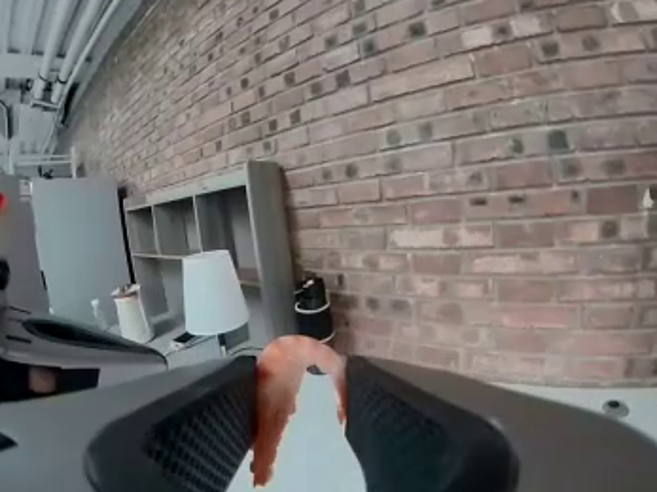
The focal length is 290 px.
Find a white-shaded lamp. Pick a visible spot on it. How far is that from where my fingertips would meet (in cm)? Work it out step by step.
Where the fingertips would meet: at (282, 355), depth ~ 10.7 cm
White-shaded lamp: at (213, 301), depth ~ 60.9 cm
Forward = object depth - fingertip depth = 60.9 - 10.7 = 50.2 cm
Right of the fingertips ~ -18.7 cm
Down from the fingertips ~ 12.8 cm
Straight-line distance = sqrt(forward**2 + right**2 + down**2) = sqrt(50.2**2 + (-18.7)**2 + 12.8**2) = 55.1 cm
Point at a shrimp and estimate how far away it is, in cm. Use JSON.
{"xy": [284, 360], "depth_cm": 11.4}
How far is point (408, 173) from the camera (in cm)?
60.7
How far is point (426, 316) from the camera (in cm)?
61.5
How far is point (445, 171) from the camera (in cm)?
55.6
